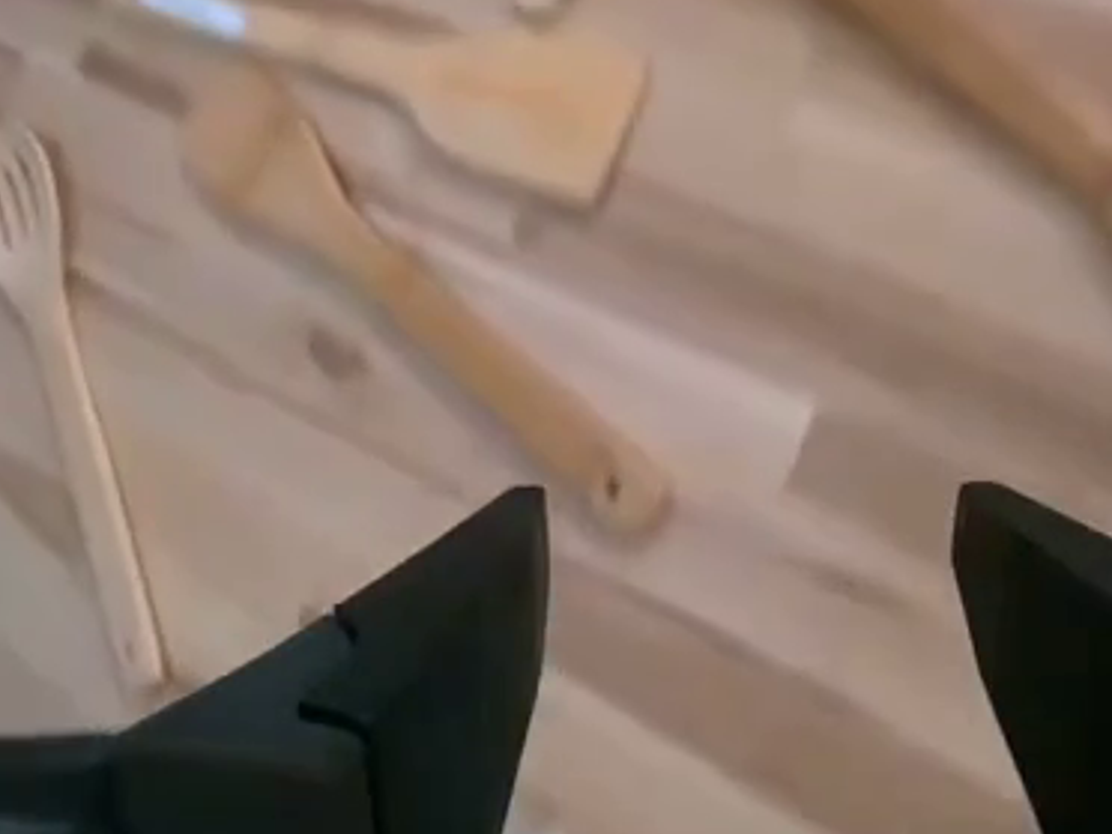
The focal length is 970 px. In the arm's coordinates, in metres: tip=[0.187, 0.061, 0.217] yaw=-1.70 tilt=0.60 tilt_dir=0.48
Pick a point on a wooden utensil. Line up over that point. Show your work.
Wooden utensil: at (255, 147)
Going straight down, the gripper lands at: (961, 487)
Offset right in the picture ≈ -0.308 m
Offset up in the picture ≈ 0.155 m
Picture right, in the arm's axes = (cos(yaw), sin(yaw)) = (cos(-1.70), sin(-1.70)) = (-0.129, -0.992)
Picture up, in the arm's axes = (-sin(yaw), cos(yaw)) = (0.992, -0.129)
Move = offset right * picture right + offset up * picture up = -0.308 * (-0.129, -0.992) + 0.155 * (0.992, -0.129) = (0.193, 0.286) m
Goal = tip + move = (0.187, 0.061) + (0.193, 0.286) = (0.380, 0.347) m
Length of the move = sqrt(0.193^2 + 0.286^2) = 0.345 m
Lined up already (within 0.02 m)? 0.345 >= 0.02, so no
